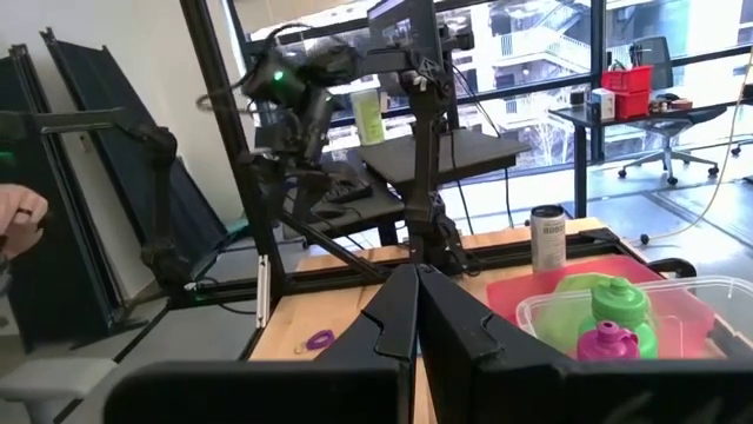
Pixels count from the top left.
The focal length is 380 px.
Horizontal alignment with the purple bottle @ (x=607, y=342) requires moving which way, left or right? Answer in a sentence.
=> Horizontally, the purple bottle @ (x=607, y=342) is offset from the gripper to the right.
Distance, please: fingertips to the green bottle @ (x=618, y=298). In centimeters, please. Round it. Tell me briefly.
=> Distance from the fingertips to the green bottle @ (x=618, y=298): 35 centimeters.
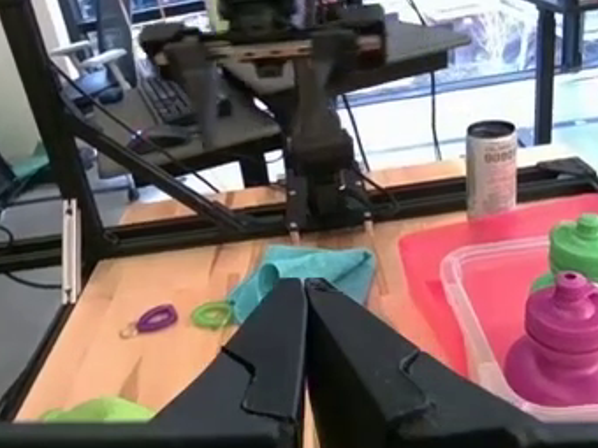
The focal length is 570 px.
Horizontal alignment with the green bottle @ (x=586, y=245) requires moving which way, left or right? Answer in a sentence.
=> Horizontally, the green bottle @ (x=586, y=245) is offset from the gripper to the right.
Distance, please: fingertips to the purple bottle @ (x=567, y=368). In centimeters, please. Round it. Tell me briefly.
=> Distance from the fingertips to the purple bottle @ (x=567, y=368): 30 centimeters.
